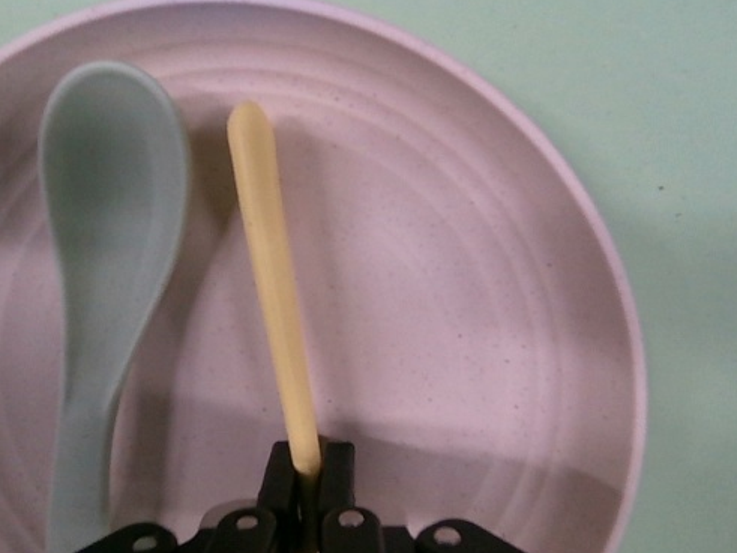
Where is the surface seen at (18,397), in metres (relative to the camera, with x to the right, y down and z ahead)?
(-0.100, 0.035, 0.163)

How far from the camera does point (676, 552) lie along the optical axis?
170 millimetres

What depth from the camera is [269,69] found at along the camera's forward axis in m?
0.145

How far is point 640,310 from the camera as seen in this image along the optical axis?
0.158 m

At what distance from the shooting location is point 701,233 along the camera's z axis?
0.506 feet

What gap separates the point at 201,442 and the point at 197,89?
9.7 cm

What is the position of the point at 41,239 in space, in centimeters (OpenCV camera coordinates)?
(-8.8, -1.0, 15.3)

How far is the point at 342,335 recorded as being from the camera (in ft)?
0.525

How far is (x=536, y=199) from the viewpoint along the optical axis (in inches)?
5.98

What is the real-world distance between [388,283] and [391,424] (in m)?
0.040

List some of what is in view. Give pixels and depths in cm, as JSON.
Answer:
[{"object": "pale-yellow fork", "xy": [275, 290], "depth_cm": 14.0}, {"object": "grey-green spoon", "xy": [110, 232], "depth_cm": 14.0}]

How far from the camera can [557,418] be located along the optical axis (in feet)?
0.538

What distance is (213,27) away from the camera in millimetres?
136

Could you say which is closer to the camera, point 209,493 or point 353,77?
point 353,77

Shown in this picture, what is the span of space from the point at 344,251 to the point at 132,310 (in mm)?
56

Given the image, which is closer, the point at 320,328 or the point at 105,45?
the point at 105,45

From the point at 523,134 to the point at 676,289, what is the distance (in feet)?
0.196
